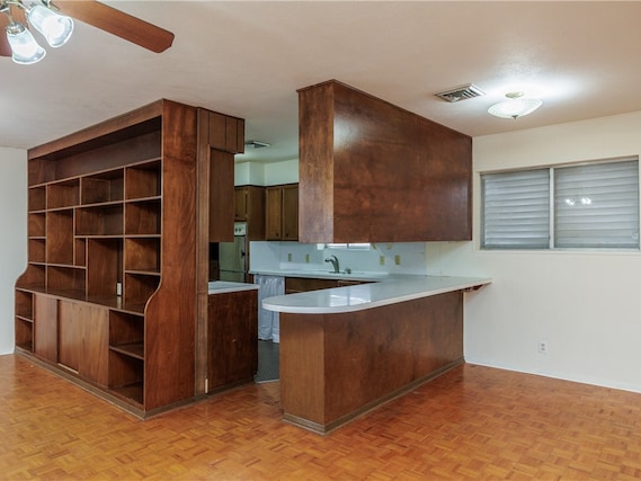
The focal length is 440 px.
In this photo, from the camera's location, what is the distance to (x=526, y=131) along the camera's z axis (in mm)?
4513

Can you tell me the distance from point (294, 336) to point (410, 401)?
1.23m

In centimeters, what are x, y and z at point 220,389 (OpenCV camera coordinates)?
(-87, 129, 382)

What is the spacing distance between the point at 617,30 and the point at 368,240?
1.94 metres

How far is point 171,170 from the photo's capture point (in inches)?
136

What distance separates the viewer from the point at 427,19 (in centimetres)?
222

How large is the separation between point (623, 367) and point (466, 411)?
5.48ft

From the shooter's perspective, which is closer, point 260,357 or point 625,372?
point 625,372

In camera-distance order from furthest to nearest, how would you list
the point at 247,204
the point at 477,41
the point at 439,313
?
the point at 247,204 → the point at 439,313 → the point at 477,41

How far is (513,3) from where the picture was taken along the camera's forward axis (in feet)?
6.88

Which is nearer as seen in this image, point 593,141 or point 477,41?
point 477,41

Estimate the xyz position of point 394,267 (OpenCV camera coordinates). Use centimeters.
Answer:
(92, 33, 549)

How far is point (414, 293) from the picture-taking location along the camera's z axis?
11.7 ft

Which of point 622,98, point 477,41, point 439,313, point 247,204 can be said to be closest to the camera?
point 477,41

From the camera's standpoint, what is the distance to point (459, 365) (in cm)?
478

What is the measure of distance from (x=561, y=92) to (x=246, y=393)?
3.52m

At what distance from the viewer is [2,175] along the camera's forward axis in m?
5.26

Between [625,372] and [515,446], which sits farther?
[625,372]

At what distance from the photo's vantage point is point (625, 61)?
2.78 m

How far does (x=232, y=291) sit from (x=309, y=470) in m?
1.80

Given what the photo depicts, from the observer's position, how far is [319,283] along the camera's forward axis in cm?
548

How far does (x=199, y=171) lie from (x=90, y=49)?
4.25 feet

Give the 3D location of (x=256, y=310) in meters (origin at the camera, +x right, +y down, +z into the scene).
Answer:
(-0.61, 0.66, 4.16)
